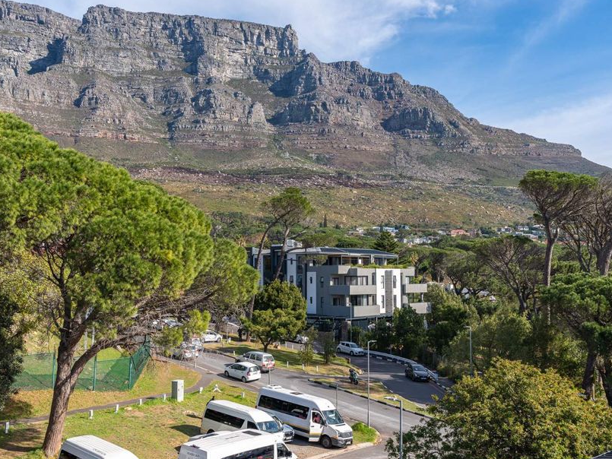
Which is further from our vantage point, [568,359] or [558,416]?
[568,359]

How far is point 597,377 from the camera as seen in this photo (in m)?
39.8

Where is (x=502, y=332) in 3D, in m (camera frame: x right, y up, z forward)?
(14.09, -7.41, 39.75)

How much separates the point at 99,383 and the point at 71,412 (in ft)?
12.4

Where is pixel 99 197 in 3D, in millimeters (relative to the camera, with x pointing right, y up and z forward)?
(-6650, 1012, 17064)

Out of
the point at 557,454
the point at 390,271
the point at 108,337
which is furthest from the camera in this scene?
the point at 390,271

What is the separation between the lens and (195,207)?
22.2 meters

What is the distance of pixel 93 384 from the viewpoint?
88.1 feet

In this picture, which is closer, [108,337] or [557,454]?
[557,454]

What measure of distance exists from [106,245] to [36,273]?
134 inches

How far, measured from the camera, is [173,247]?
17.0m

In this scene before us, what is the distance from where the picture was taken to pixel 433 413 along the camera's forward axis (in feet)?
58.1

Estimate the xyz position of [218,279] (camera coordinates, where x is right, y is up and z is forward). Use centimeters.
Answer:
(-346, -197, 2125)

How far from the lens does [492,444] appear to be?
15185mm

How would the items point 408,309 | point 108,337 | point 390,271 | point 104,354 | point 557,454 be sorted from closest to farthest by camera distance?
point 557,454
point 108,337
point 104,354
point 408,309
point 390,271

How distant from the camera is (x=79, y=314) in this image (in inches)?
715

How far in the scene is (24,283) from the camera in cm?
1768

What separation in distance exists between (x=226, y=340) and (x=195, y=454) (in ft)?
120

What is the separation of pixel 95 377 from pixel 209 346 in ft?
69.4

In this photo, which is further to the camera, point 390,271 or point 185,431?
point 390,271

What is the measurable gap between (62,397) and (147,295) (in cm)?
530

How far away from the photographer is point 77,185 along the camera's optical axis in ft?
54.6

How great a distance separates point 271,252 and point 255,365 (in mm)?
34257
